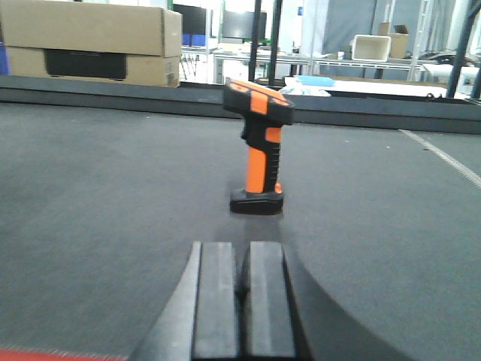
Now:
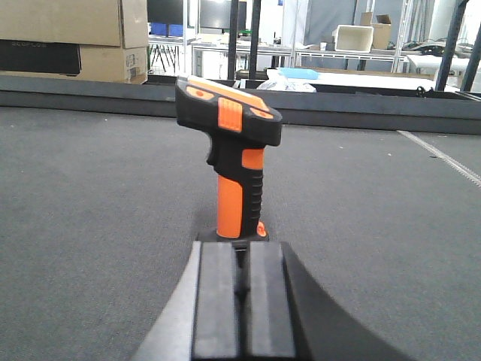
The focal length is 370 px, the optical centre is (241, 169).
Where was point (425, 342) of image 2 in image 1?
[408, 297]
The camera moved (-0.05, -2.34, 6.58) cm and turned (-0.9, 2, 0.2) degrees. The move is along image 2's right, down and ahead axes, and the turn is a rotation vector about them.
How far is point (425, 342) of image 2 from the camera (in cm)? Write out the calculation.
Same point in image 1: (408, 297)
Lens distortion: small
Corrected for the turn = (408, 297) rotated by (0.9, -2, -0.2) degrees = (392, 288)
Disparity in y = 288 - 342 = -54 px
Pixels from centre = 288 - 169 = 119 px
Depth = (focal length * move down - pixels from centre * move ahead) / disparity = (370 * (-2.34) - 119 * 6.58) / (-54) = (-865.8 - 783.02) / (-54) = -1648.82 / (-54) = 30.5 cm
